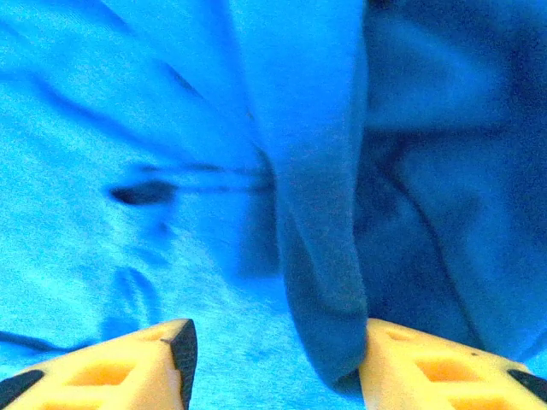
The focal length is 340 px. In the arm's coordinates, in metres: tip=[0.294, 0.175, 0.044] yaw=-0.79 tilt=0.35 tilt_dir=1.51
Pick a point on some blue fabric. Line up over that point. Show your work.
Blue fabric: pixel (391, 117)
Going straight down, the gripper lands at: (292, 295)
Gap right in the picture ≈ 0.029 m
Gap up in the picture ≈ 0.060 m
Picture right, in the arm's axes = (cos(yaw), sin(yaw)) = (cos(-0.79), sin(-0.79)) = (0.704, -0.710)
Picture up, in the arm's axes = (-sin(yaw), cos(yaw)) = (0.710, 0.704)
Move = gap right × picture right + gap up × picture up = 0.029 × (0.704, -0.710) + 0.060 × (0.710, 0.704) = (0.063, 0.022) m
Goal = tip + move = (0.294, 0.175) + (0.063, 0.022) = (0.357, 0.197) m
Length of the move = √(0.063² + 0.022²) = 0.067 m
Lined up before moving (within 0.02 m)? 0.067 ≥ 0.02, so no
